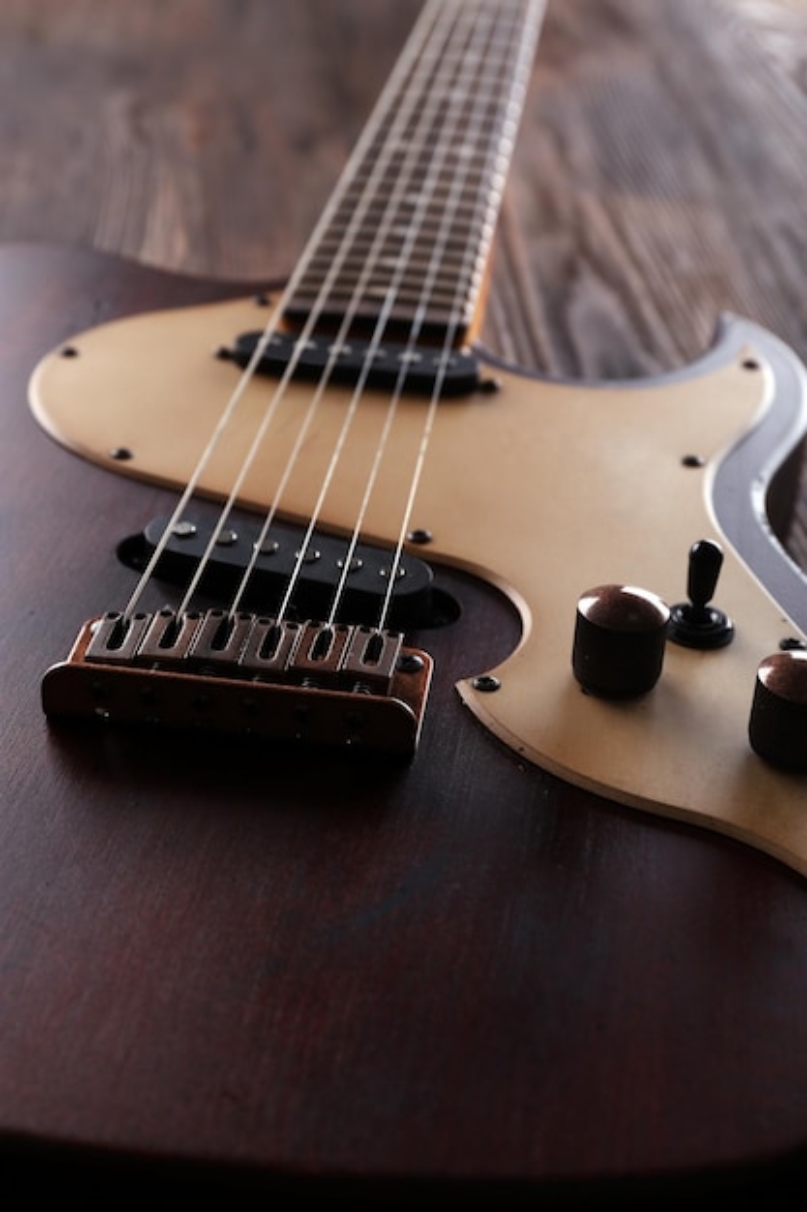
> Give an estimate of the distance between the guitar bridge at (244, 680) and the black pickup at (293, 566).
0.056 m
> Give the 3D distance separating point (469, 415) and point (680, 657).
0.137 m
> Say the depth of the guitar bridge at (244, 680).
0.502 m
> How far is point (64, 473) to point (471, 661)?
0.135 m
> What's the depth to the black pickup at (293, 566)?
0.550 m
